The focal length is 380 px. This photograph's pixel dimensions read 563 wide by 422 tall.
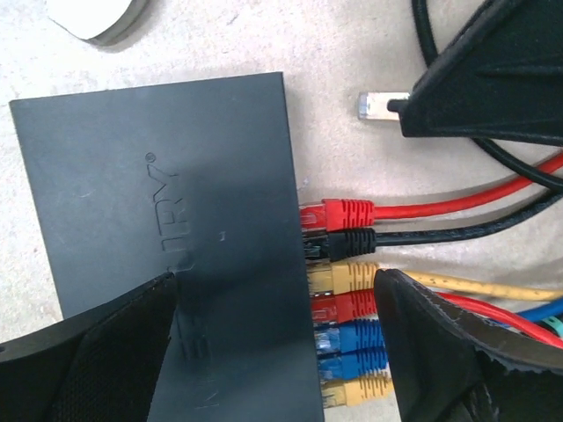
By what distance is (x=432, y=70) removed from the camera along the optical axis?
0.13 m

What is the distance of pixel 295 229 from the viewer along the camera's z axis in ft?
0.50

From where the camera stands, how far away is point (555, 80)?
110mm

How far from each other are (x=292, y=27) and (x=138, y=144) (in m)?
0.08

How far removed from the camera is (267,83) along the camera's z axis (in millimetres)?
143

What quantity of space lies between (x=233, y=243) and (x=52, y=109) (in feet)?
0.27

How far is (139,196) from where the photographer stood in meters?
0.15

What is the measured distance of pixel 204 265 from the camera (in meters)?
0.15

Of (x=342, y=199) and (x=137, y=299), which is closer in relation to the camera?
(x=137, y=299)

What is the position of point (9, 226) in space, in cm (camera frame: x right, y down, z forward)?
(-12.0, 0.7, 17.1)

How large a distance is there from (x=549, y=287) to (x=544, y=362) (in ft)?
0.54

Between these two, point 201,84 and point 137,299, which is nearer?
point 137,299

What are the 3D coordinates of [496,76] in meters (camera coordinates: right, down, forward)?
(0.069, -0.043, 0.117)

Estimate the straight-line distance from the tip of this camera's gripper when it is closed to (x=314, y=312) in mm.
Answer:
31

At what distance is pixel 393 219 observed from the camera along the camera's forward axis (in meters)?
0.17

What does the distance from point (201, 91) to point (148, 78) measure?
3.7 centimetres

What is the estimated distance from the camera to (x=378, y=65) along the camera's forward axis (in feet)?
0.55

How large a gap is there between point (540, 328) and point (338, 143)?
0.435 feet

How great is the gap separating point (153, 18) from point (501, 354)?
17.1 cm

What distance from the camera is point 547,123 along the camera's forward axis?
0.12m

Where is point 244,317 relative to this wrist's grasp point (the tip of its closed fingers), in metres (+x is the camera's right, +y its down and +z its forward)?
(-0.016, 0.019, 0.009)

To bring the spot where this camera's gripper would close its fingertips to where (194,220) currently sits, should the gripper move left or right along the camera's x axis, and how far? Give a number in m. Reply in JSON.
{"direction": "left", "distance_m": 0.034}

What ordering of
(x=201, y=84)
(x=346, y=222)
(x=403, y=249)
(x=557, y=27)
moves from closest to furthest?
(x=557, y=27) → (x=201, y=84) → (x=346, y=222) → (x=403, y=249)

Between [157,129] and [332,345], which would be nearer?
[157,129]

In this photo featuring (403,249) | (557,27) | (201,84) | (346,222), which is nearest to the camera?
(557,27)

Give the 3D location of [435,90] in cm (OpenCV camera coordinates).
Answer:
(5.4, -4.2, 13.1)

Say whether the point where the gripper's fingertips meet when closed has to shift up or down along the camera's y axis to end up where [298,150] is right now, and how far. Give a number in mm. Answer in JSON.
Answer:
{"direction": "up", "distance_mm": 53}
